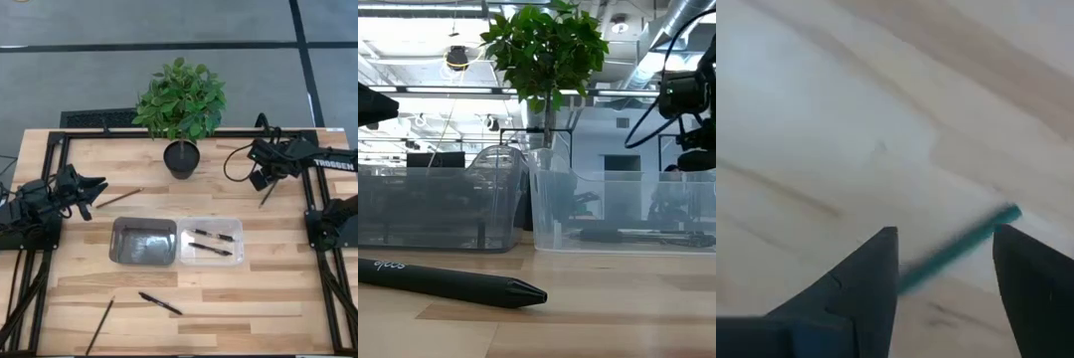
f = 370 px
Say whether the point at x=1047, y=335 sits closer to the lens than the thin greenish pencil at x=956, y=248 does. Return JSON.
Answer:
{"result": true}
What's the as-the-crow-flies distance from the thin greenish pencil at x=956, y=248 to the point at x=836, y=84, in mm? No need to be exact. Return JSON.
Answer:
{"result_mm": 92}
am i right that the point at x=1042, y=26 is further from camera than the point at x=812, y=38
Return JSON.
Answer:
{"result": true}
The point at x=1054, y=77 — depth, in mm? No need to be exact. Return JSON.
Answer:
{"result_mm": 182}
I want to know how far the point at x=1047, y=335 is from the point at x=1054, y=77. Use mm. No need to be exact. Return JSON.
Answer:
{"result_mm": 146}
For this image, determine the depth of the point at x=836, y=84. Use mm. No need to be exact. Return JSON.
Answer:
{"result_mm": 157}
